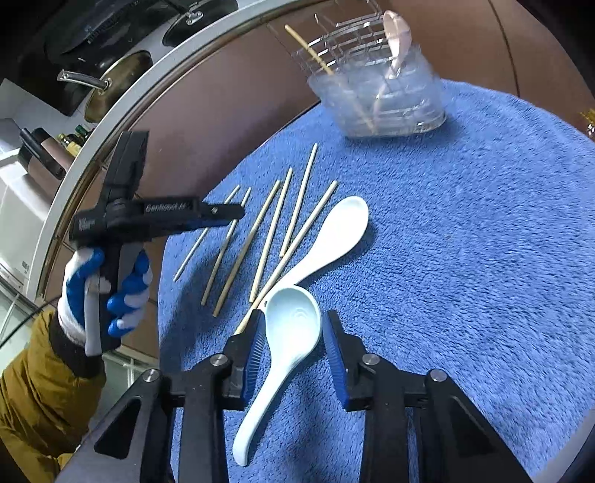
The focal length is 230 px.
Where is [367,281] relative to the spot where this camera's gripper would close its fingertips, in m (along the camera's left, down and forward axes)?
(-0.051, -0.020, 0.028)

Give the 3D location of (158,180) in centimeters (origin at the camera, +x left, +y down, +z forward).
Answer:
(34.2, -19.7, 47.9)

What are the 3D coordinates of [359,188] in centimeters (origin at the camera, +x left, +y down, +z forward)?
(-6.5, -7.0, 21.3)

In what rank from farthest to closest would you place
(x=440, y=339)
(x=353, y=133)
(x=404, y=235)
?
(x=353, y=133) > (x=404, y=235) > (x=440, y=339)

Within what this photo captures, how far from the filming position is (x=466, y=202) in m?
0.137

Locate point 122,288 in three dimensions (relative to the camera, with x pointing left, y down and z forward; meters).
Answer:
(0.158, 0.028, 0.166)

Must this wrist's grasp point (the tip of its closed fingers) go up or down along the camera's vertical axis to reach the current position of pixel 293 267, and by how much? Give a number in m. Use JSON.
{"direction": "up", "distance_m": 0.029}

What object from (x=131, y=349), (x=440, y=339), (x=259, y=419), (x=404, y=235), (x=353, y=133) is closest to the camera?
(x=440, y=339)

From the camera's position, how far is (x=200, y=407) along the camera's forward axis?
54 mm

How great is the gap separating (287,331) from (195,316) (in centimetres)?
14.8

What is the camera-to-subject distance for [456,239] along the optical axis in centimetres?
13.1

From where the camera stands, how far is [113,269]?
0.160 m

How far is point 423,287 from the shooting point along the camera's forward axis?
0.130 meters

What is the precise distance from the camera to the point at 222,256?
0.283 m

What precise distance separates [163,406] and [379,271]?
0.151 m

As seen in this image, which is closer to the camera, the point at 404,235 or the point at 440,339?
the point at 440,339

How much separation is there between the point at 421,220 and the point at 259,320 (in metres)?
0.138

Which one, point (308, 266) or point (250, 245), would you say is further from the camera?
point (250, 245)

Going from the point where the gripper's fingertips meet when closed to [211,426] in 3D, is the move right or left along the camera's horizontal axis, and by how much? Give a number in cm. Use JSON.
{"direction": "left", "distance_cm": 2.4}

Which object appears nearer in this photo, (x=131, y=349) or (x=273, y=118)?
(x=273, y=118)

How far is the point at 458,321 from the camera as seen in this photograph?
0.346 ft

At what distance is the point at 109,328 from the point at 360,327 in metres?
0.216

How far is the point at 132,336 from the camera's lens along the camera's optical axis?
2.140 ft

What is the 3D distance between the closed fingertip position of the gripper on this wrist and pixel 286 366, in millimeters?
41

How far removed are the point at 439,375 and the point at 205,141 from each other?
24.05 inches

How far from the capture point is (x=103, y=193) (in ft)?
0.448

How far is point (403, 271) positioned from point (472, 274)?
50mm
